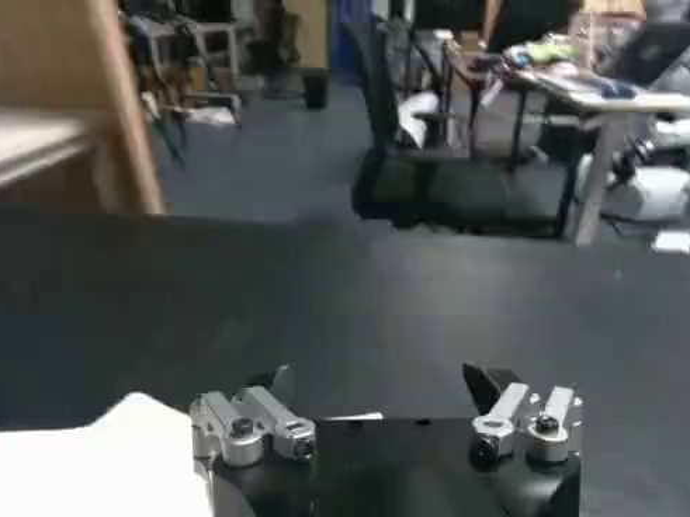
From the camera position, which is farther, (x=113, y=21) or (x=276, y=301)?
(x=113, y=21)

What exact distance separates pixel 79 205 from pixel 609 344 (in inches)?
50.03

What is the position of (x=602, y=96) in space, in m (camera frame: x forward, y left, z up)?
(1.372, -0.786, 0.495)

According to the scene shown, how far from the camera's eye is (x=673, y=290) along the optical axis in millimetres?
437

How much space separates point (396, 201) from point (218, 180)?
210.8 centimetres

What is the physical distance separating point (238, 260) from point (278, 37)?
23.127ft

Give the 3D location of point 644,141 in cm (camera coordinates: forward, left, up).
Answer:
(163.4, -109.5, 42.8)

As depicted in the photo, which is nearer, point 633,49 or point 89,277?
point 89,277

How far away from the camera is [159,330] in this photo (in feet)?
1.26

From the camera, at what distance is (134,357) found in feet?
1.17

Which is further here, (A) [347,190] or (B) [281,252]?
(A) [347,190]

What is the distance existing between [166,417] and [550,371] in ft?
0.90

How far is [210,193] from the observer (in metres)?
3.07

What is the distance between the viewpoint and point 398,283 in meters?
0.45

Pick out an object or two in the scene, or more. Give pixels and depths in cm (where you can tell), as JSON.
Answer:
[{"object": "white T-shirt", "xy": [59, 465], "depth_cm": 25.9}, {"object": "black worktop", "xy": [468, 316], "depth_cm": 39.9}, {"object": "office chair", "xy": [430, 142]}]

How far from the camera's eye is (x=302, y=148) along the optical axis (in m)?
4.03

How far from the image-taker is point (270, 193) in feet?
10.11

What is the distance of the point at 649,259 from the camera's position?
1.613ft
